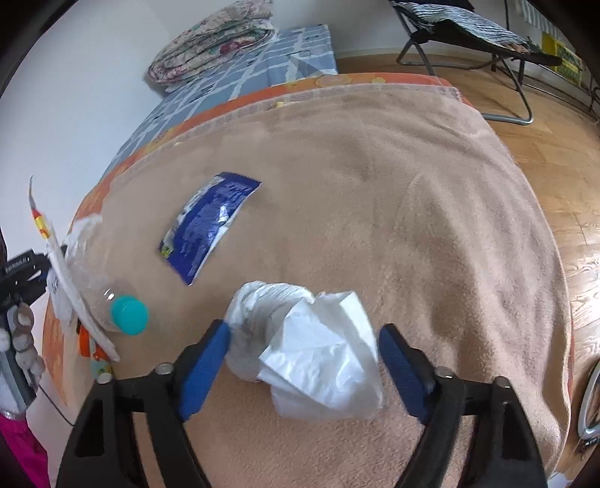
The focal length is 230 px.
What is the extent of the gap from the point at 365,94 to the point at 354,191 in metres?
0.16

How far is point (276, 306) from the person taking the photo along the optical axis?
4.11 inches

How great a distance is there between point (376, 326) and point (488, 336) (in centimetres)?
7.2

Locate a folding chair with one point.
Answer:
[469,34]

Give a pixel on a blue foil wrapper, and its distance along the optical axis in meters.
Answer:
(206, 225), 0.174 meters

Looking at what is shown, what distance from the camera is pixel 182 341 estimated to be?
155mm

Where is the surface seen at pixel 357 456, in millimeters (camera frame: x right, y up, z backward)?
(32, -113, -95)

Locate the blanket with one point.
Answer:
(412,225)

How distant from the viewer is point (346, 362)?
8.8 cm

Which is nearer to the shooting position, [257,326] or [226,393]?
[257,326]

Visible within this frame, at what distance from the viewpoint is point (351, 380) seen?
0.285 feet

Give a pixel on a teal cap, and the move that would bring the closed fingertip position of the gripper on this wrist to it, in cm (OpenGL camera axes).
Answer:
(129, 314), offset (-14.1, -0.7, -1.7)

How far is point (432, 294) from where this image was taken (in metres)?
0.12

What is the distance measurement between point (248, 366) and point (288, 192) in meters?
0.13

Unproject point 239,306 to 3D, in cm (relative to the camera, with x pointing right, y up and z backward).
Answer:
(-3.2, -2.3, -11.3)

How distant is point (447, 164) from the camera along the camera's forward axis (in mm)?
151

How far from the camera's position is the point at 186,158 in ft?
0.87

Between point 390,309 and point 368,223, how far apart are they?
5.9cm

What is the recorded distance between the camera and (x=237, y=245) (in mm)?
174

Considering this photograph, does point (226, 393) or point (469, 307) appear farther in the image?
point (226, 393)

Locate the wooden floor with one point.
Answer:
(562, 150)

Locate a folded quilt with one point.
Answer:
[210, 41]

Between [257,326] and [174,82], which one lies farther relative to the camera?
[174,82]
